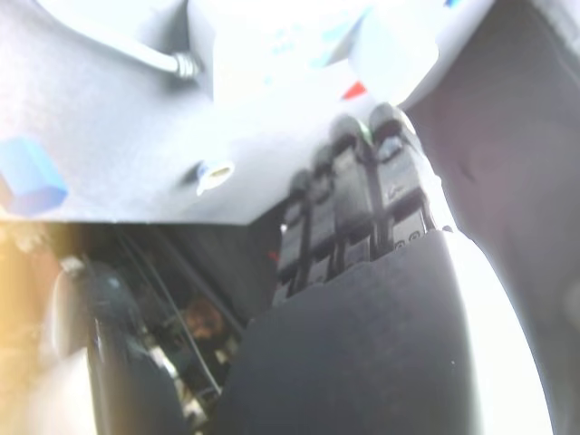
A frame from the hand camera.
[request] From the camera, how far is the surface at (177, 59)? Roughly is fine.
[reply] The depth is 19 cm.
